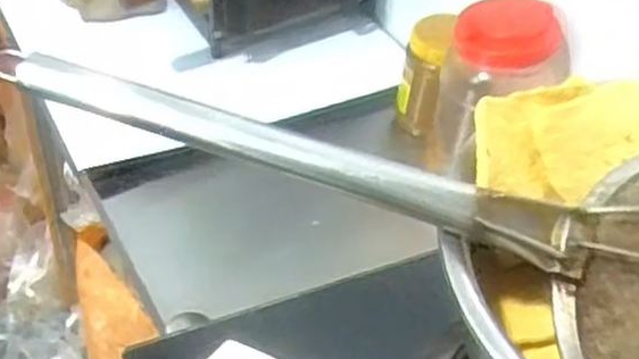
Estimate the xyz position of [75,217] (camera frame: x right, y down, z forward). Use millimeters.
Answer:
(-313, 48, 986)

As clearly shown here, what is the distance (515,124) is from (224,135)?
14.7 cm

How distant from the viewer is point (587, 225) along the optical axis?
383mm

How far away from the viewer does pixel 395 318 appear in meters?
0.524

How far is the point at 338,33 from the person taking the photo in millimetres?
895

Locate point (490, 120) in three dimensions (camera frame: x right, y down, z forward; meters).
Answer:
(0.084, -0.029, 0.417)

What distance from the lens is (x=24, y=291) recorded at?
1195 mm

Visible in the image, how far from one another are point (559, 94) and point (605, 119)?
1.00 inches

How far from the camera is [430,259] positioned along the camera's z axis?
566mm

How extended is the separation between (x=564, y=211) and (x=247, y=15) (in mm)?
542

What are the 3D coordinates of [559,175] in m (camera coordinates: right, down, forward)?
(0.121, -0.001, 0.427)

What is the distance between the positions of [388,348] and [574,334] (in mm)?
150

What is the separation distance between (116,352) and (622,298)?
69.1 centimetres

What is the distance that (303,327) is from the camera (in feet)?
1.694

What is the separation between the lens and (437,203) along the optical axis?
0.384 m

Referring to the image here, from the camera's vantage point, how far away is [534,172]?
1.388ft

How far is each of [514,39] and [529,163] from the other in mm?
262

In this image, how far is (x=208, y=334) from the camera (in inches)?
19.29
